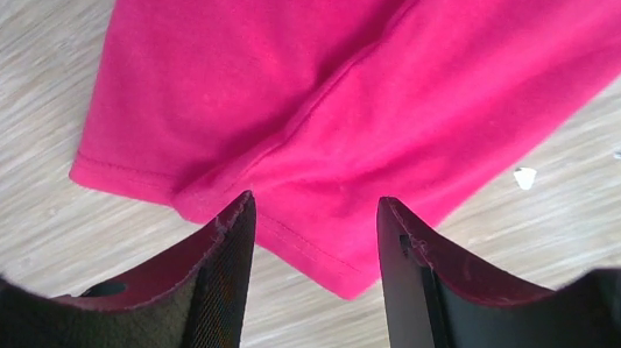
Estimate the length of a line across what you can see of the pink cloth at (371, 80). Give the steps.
True size ≈ 22.2 cm
Endpoints: (98, 80), (611, 80)
Size in the image = 611 - 98 = 513 px
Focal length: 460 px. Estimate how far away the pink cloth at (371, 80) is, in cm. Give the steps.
Depth = focal length × true size / size in the image = 460 × 22.2 / 513 = 19.9 cm
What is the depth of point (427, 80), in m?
0.198
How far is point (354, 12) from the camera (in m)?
0.176
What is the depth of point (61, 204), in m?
0.242
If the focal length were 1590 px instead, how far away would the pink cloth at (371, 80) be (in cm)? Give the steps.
Depth = focal length × true size / size in the image = 1590 × 22.2 / 513 = 68.8 cm
